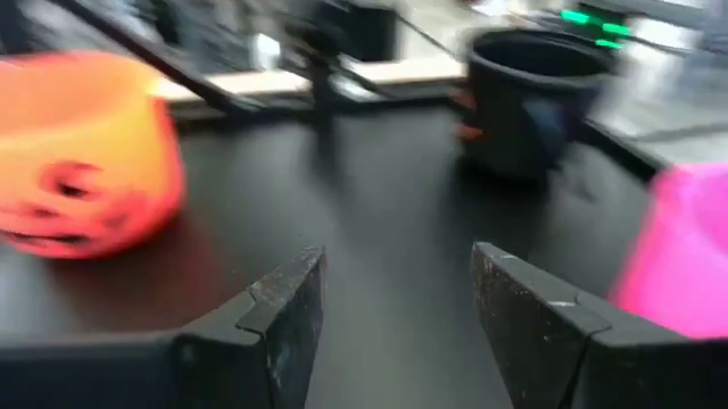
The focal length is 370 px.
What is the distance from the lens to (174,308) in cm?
30.5

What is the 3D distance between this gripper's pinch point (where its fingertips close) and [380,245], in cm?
25.4

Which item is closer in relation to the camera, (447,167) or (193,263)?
(193,263)

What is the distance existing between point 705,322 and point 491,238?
0.17 metres

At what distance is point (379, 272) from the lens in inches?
13.23

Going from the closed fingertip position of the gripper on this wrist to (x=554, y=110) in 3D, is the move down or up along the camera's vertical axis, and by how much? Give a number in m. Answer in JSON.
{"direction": "up", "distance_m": 0.105}

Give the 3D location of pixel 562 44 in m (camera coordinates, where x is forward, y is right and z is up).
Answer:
(0.457, 0.250, 0.196)

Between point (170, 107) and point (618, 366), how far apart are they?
0.62m

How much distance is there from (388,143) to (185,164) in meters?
0.27

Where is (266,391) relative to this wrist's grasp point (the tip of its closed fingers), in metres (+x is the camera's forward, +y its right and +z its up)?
(-0.049, -0.026, -0.012)

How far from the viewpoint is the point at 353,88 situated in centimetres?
58.9

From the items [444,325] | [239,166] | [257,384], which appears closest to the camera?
[257,384]

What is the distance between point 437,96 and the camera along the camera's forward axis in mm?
601

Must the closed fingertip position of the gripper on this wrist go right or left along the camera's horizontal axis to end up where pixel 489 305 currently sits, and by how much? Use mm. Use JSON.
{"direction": "right", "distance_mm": 22}

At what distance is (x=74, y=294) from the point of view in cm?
31.4

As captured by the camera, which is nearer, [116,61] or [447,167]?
[116,61]

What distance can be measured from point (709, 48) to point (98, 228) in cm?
363.6

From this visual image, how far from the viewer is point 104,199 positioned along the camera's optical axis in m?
0.29

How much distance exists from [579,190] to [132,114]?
461 millimetres

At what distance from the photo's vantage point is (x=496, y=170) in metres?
0.42

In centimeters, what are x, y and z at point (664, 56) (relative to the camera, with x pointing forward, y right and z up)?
(296.1, 244.9, 118.0)

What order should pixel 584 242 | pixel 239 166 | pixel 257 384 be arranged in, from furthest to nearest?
pixel 239 166, pixel 584 242, pixel 257 384

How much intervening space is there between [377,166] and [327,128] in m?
0.12

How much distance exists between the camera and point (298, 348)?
0.256 feet

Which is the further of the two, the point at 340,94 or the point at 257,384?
the point at 340,94

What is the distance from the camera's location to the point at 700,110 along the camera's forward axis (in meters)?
2.49

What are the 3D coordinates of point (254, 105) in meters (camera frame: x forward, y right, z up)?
(0.554, -0.160, 0.146)
